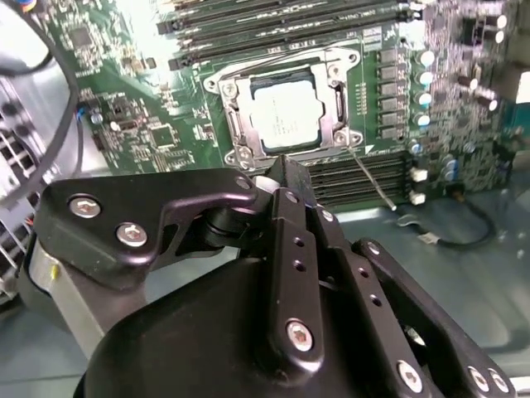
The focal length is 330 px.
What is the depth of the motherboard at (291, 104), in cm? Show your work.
Actual size ≈ 30.2 cm
Edge pixels: (82, 104), (515, 104)
Size in pixels = 515 − 82 = 433 px
Depth = focal length × actual size ÷ size in pixels = 330 × 30.2 ÷ 433 = 23.0 cm
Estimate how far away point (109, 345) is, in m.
0.056
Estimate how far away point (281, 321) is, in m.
0.065
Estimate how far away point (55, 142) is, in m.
0.198
